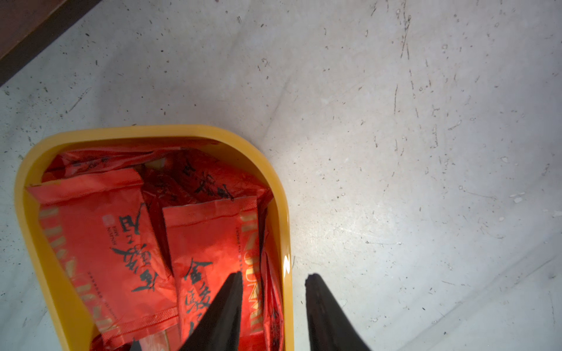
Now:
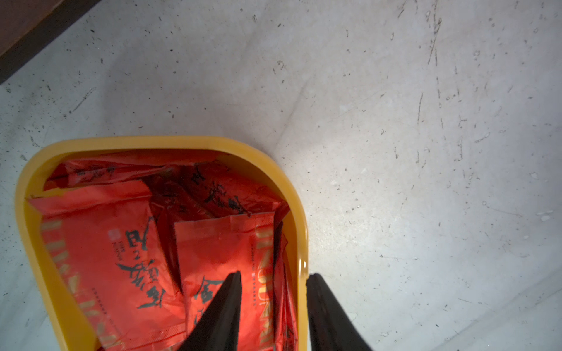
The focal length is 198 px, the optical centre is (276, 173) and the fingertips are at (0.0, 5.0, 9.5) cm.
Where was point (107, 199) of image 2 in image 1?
[102, 187]
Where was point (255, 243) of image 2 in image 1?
[240, 226]
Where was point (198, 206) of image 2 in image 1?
[189, 196]
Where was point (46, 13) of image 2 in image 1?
[43, 19]
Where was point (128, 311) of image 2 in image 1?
[123, 294]
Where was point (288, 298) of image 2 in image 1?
[274, 277]
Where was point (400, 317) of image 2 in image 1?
[388, 302]
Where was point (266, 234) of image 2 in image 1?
[250, 218]
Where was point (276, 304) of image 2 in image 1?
[264, 286]
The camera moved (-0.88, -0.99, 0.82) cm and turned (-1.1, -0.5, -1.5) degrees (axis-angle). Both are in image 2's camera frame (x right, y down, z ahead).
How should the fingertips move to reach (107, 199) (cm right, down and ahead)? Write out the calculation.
Match in image 1: (102, 187)
Lens distortion: small
Corrected for the turn = (102, 187) rotated by (1.1, 0.5, 1.5) degrees = (105, 179)
Shift in y = 179 − 199 = -20 px
Pixels from centre = 179 − 173 = 6 px
Depth = (focal length × move down − pixels from centre × move ahead) ÷ shift = (198 × (-0.99) − 6 × 0.82) ÷ (-20) = (-196.02 − 4.92) ÷ (-20) = -200.94 ÷ (-20) = 10.0 cm
Right of the camera = (x − centre x) × depth ÷ focal length = (107 − 276) × 10.0 ÷ 198 = -8.5 cm
Down from the camera = (y − centre y) × depth ÷ focal length = (199 − 173) × 10.0 ÷ 198 = 1.3 cm
Offset = (right, down, depth) − fingertips = (-8.5, 1.3, 10.0) − (0.0, 5.0, 9.5) = (-8.5, -3.7, 0.5) cm
Between the fingers? no
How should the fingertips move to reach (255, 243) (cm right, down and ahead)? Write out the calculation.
Match in image 1: (240, 226)
Lens distortion: small
Corrected for the turn = (240, 226) rotated by (1.1, 0.5, 1.5) degrees = (241, 221)
Shift in y = 221 − 243 = -22 px
Pixels from centre = 221 − 173 = 48 px
Depth = (focal length × move down − pixels from centre × move ahead) ÷ shift = (198 × (-0.99) − 48 × 0.82) ÷ (-22) = (-196.02 − 39.36) ÷ (-22) = -235.38 ÷ (-22) = 10.7 cm
Right of the camera ≈ -1.1 cm
Down from the camera ≈ 3.6 cm
Offset = (right, down, depth) − fingertips = (-1.1, 3.6, 10.7) − (0.0, 5.0, 9.5) = (-1.1, -1.4, 1.2) cm
Between the fingers? no
